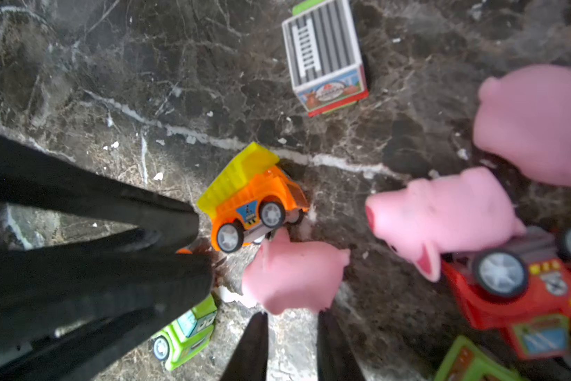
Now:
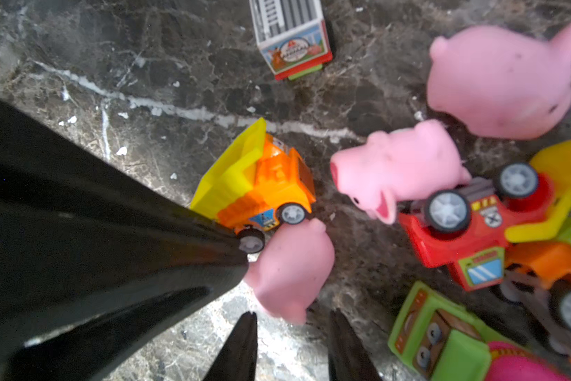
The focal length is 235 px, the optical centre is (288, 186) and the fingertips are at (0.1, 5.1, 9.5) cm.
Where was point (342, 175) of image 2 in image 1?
[378, 222]
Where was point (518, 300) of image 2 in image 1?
out of view
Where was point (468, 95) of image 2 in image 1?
[524, 140]
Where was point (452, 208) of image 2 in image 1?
[506, 270]
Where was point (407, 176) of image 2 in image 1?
[452, 229]
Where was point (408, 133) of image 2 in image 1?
[454, 182]
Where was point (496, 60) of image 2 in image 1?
[560, 104]
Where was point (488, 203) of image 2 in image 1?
[550, 267]
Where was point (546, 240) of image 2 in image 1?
out of view
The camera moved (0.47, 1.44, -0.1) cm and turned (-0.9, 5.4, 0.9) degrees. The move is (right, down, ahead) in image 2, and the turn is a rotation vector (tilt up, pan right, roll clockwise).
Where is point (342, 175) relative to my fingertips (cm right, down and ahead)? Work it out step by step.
Same point in image 1: (378, 222)
Lens distortion: small
With the camera's turn undone = (378, 222) rotated by (0.9, -5.4, -0.9) degrees = (354, 216)
Disparity in y = 216 - 175 = 41 px
Pixels from centre = 216 - 186 = 30 px
Depth = (focal length · move down - pixels from centre · move ahead) / disparity = (235 · 1.44 - 30 · (-0.1)) / 41 = (338.4 - (-3)) / 41 = 341.4 / 41 = 8.3 cm
Right of the camera = (x - centre x) · depth / focal length = (342 - 288) · 8.3 / 235 = 1.9 cm
Down from the camera = (y - centre y) · depth / focal length = (175 - 186) · 8.3 / 235 = -0.4 cm
Offset = (right, down, depth) - fingertips = (1.9, -0.4, 8.3) - (0.1, 5.1, 9.5) = (1.8, -5.5, -1.2) cm
Between the fingers? no
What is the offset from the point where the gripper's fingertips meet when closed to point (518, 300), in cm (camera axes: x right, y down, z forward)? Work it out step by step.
Same point in image 1: out of view, so can't triangulate
Estimated depth ≈ 9.0 cm
Right of the camera ≈ 8.9 cm
Down from the camera ≈ 4.1 cm
Offset = (right, down, depth) - fingertips = (8.9, 4.1, 9.0) - (0.1, 5.1, 9.5) = (8.8, -1.0, -0.5) cm
Between the fingers? no
